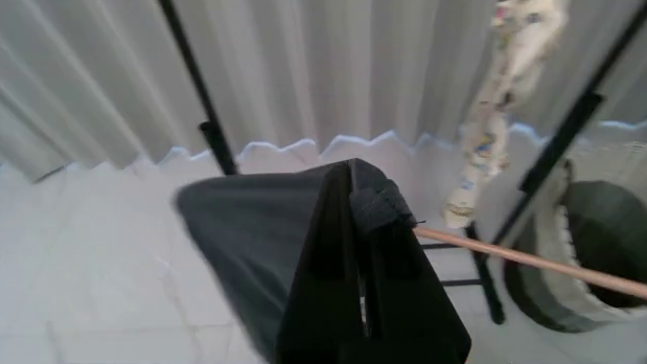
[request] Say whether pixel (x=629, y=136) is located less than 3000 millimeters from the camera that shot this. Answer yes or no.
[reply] yes
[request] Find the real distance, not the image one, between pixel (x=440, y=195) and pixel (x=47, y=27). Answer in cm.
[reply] 149.3
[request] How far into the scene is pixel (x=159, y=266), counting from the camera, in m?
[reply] 1.272
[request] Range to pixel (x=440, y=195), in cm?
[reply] 137.6
